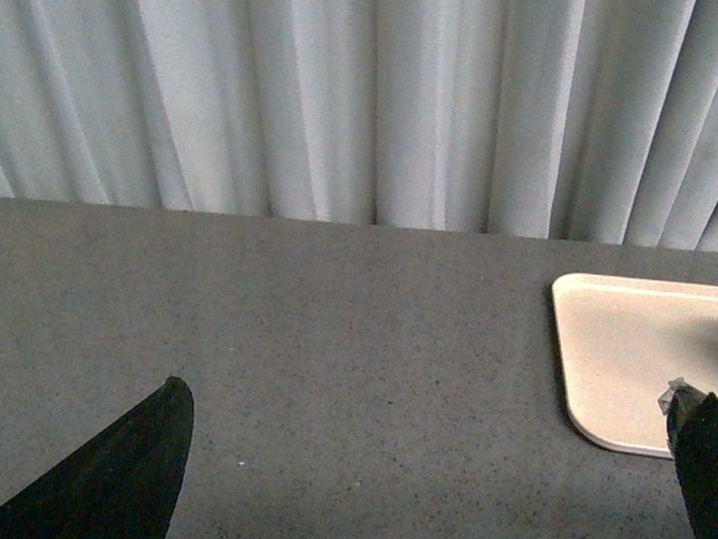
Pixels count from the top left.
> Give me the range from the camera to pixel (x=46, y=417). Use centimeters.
42.9 cm
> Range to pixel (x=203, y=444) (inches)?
15.9 in
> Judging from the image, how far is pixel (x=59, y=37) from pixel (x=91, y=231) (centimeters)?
21.4 cm
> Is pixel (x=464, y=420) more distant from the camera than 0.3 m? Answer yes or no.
yes
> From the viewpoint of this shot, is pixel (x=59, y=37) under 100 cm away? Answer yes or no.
yes
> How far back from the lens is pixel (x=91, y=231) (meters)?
0.702 m
